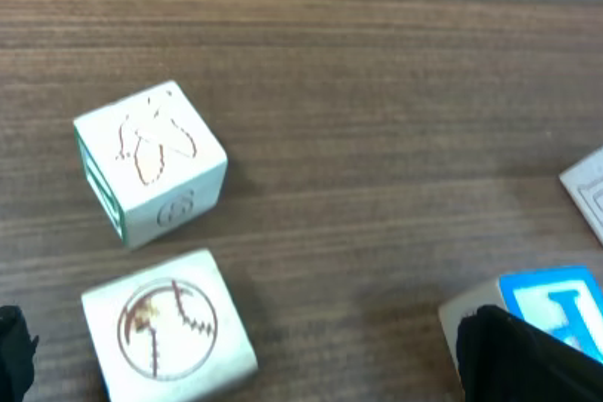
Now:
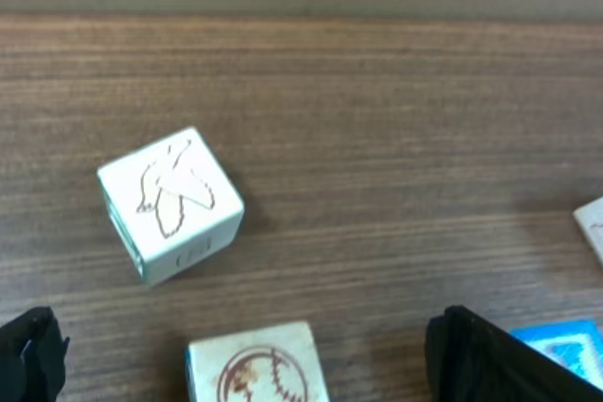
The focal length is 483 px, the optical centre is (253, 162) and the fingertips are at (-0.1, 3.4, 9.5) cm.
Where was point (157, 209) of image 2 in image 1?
[137, 158]
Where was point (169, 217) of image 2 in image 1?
[149, 166]
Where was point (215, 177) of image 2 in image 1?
[197, 127]
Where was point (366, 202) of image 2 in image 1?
[352, 167]
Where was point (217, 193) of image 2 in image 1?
[198, 143]
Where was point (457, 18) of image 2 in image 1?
out of view
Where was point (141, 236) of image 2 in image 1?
[120, 184]
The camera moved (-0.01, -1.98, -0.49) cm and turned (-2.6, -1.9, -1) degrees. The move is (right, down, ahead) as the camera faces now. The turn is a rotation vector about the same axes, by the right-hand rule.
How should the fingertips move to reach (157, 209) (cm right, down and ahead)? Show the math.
In image 1: (137, 158)
Lens distortion: small
Corrected for the turn = (137, 158) rotated by (2.6, 1.9, 1) degrees = (154, 134)
Parallax in y = 134 - 209 = -75 px
Pixels from centre = 134 - 162 = -28 px
Depth = (focal length × move down - pixels from centre × move ahead) / parallax = (483 × (-1.98) - (-28) × (-0.49)) / (-75) = (-956.34 - 13.72) / (-75) = -970.06 / (-75) = 12.9 cm
Right of the camera = (x - centre x) × depth / focal length = (157 - 253) × 12.9 / 483 = -2.6 cm
Down from the camera = (y - centre y) × depth / focal length = (209 - 162) × 12.9 / 483 = 1.3 cm
Offset = (right, down, depth) - fingertips = (-2.6, 1.3, 12.9) - (-0.1, 3.4, 9.5) = (-2.5, -2.1, 3.4) cm
Is that point where the fingertips would close? no
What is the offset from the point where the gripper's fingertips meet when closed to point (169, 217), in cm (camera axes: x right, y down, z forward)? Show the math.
In image 1: (149, 166)
Lens distortion: small
Corrected for the turn = (149, 166) rotated by (2.6, 1.9, 1) degrees = (166, 142)
Parallax in y = 142 - 217 = -75 px
Pixels from centre = 142 - 162 = -20 px
Depth = (focal length × move down - pixels from centre × move ahead) / parallax = (483 × (-1.98) - (-20) × (-0.49)) / (-75) = (-956.34 - 9.8) / (-75) = -966.14 / (-75) = 12.9 cm
Right of the camera = (x - centre x) × depth / focal length = (169 - 253) × 12.9 / 483 = -2.2 cm
Down from the camera = (y - centre y) × depth / focal length = (217 - 162) × 12.9 / 483 = 1.5 cm
Offset = (right, down, depth) - fingertips = (-2.2, 1.5, 12.9) - (-0.1, 3.4, 9.5) = (-2.1, -1.9, 3.4) cm
Is that point where the fingertips would close? no
